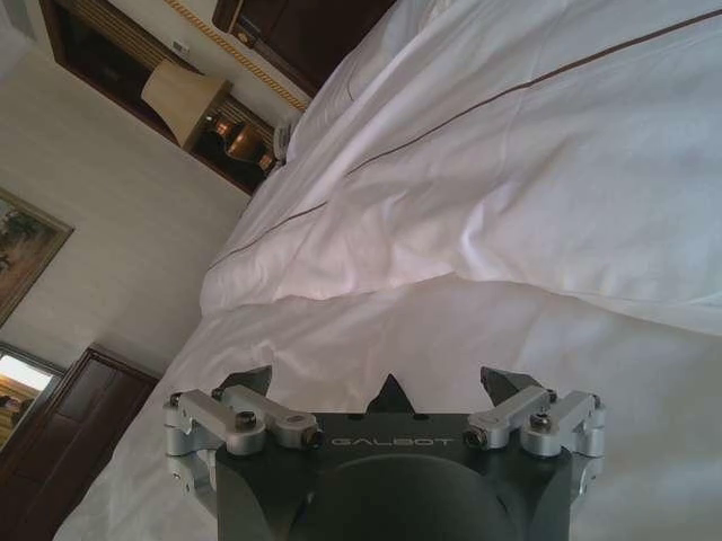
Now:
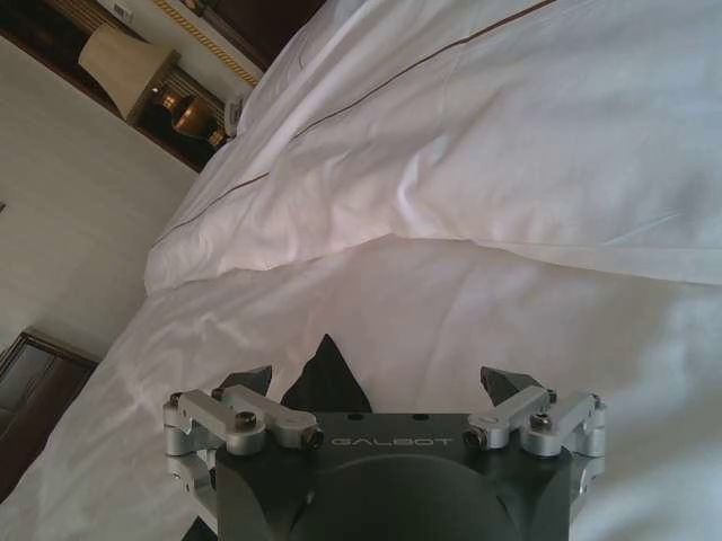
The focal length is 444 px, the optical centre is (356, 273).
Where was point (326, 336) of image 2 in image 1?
[390, 376]
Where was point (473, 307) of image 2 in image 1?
[542, 355]
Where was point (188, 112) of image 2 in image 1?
[240, 137]
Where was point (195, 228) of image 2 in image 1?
[251, 255]
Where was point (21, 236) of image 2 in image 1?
[88, 257]
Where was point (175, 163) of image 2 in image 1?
[226, 185]
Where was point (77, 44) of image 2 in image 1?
[141, 81]
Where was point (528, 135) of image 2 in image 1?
[600, 188]
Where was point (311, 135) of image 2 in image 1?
[368, 172]
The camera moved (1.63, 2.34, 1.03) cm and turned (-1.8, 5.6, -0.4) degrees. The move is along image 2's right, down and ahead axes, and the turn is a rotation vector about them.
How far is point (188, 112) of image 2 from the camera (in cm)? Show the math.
Match in image 1: (240, 137)
Lens distortion: small
With the camera's turn undone = (240, 137) rotated by (1.8, -5.6, 0.4) degrees = (192, 116)
Disparity in x = 192 - 188 = 4 px, too small to triangulate
Estimated depth: about 219.4 cm
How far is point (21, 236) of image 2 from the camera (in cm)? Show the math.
Match in image 1: (88, 257)
Lens distortion: small
With the camera's turn undone = (88, 257) rotated by (1.8, -5.6, 0.4) degrees = (24, 239)
Disparity in x = 24 - 21 = 3 px, too small to triangulate
Estimated depth: about 287.8 cm
